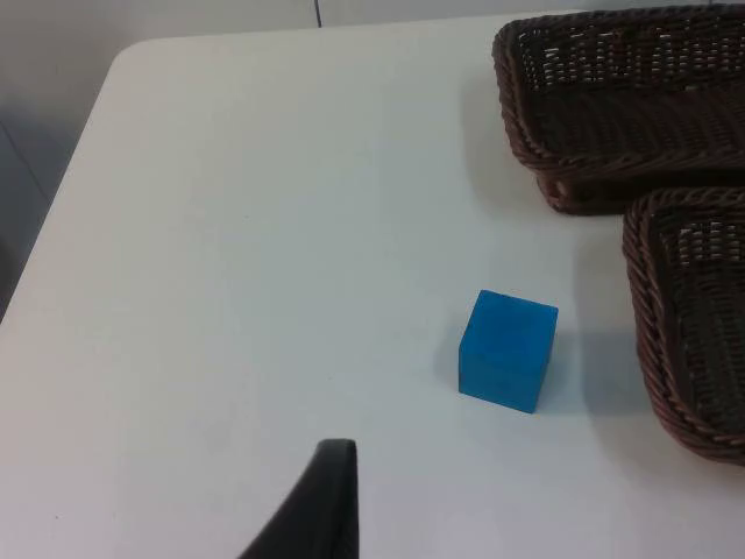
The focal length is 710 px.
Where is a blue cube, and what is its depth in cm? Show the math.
Location: (509, 349)
Endpoints: (490, 402), (519, 298)
Apparent size = sqrt((519 - 490)^2 + (402 - 298)^2) = 108 px
True size: about 6.7 cm
Distance = focal length * true size / apparent size = 710 * 6.7 / 108 = 44.0 cm
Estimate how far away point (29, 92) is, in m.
0.800
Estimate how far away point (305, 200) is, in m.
0.576
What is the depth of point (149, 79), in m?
0.704
